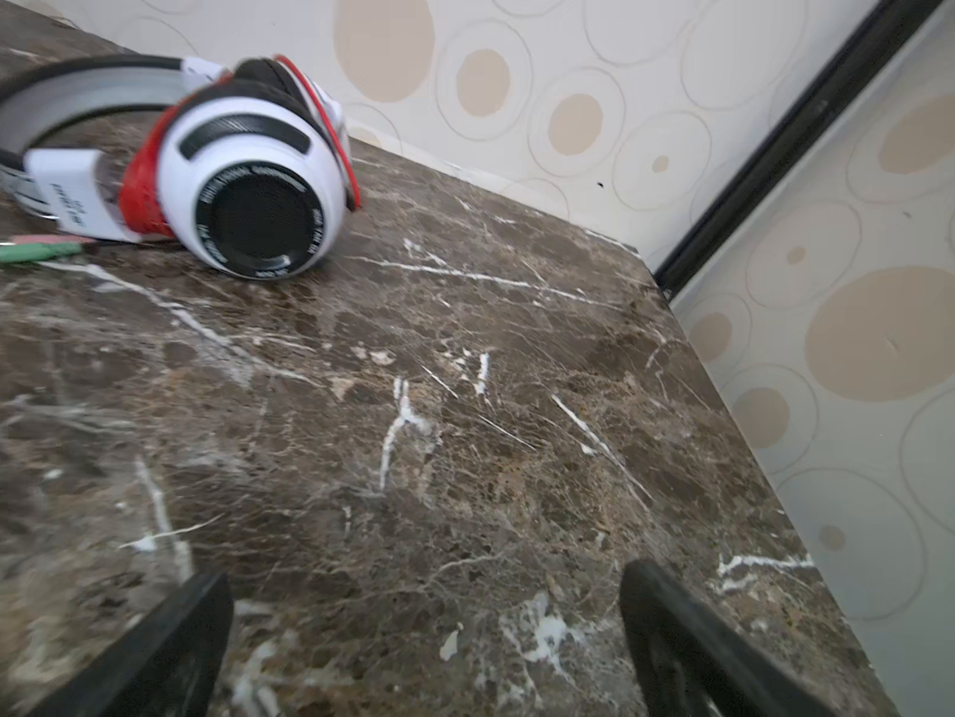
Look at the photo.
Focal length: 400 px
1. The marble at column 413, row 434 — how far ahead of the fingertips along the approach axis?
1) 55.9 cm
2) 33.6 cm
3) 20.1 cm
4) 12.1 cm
4
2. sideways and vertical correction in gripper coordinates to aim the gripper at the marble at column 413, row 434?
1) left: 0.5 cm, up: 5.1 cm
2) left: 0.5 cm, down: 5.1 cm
2
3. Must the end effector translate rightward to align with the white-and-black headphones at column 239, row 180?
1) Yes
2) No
2
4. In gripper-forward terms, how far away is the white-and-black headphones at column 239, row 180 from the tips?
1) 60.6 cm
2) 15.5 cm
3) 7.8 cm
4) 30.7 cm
2
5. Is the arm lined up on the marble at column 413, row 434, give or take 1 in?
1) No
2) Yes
1
